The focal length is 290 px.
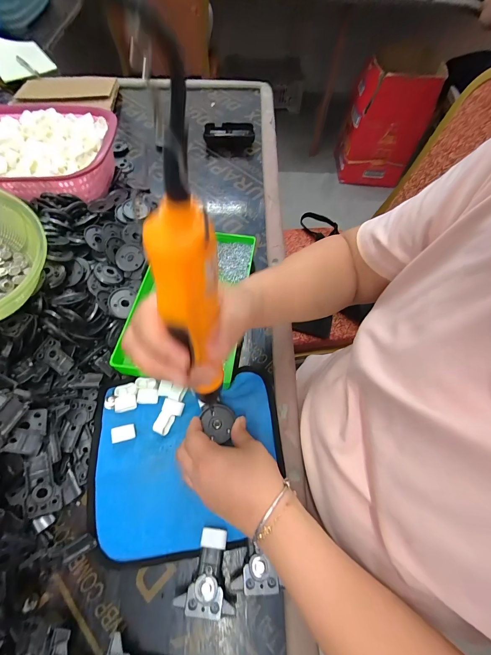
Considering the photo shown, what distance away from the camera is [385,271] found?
309mm

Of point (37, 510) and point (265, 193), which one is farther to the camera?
point (265, 193)

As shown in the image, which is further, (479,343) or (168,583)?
(168,583)

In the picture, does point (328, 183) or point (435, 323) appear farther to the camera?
point (328, 183)

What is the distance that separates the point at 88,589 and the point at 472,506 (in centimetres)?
34.5

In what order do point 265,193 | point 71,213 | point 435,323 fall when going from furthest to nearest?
point 265,193 > point 71,213 > point 435,323

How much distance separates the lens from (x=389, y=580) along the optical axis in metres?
0.253

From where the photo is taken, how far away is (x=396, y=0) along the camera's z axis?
114.9 centimetres

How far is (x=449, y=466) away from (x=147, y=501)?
0.942 ft

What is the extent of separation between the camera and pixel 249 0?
1.177 m

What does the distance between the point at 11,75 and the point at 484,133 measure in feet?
3.694

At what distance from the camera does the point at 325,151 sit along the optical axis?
1660 mm

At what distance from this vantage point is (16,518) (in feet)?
0.944

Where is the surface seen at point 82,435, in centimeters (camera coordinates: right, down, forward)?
(-19.2, 12.6, 34.5)

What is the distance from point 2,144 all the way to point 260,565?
2.184 ft

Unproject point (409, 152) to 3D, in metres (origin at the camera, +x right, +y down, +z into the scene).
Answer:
(0.851, -0.905, 1.525)

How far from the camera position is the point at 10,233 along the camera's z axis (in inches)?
15.30

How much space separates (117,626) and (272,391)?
0.891ft

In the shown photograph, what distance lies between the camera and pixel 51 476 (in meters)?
0.314

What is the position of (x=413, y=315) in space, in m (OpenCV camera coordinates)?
(0.143, -0.010, 0.250)

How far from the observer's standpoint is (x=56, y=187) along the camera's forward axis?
18.49 inches

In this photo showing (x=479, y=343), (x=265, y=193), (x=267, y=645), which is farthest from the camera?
(x=265, y=193)

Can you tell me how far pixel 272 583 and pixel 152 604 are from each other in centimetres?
11.8
